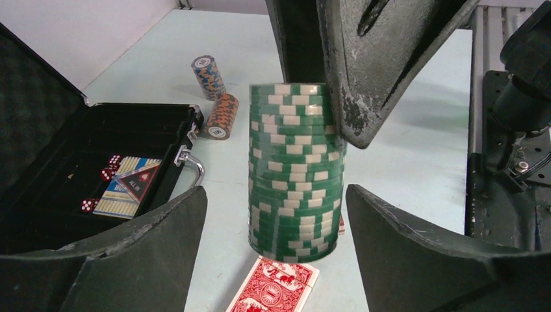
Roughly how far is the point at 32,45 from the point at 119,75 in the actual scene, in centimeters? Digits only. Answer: 14.4
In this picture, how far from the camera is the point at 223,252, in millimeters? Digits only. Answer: 333
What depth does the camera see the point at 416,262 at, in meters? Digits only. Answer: 0.073
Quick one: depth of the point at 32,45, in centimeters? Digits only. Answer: 49.3
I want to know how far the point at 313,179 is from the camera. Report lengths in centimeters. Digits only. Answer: 9.8
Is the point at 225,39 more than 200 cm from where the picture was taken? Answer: No
